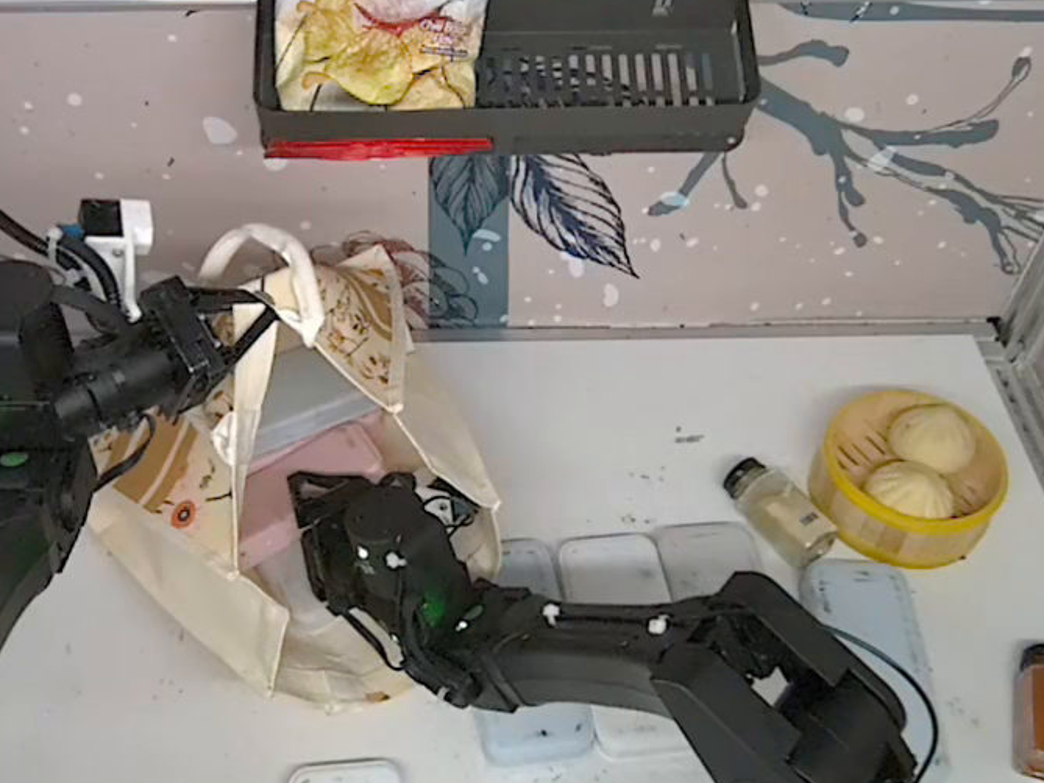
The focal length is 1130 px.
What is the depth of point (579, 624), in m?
0.696
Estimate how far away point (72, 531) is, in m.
0.673
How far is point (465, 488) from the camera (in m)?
0.879
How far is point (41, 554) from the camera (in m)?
0.622
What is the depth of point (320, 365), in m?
0.801
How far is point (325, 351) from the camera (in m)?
0.801
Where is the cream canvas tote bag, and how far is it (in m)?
(172, 487), 0.881 m
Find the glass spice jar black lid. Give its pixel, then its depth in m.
(776, 509), 1.041 m
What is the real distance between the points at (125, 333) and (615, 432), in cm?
56.9
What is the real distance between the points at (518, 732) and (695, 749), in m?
0.310
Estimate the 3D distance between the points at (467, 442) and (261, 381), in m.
0.229
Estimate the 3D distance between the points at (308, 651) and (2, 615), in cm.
41.4
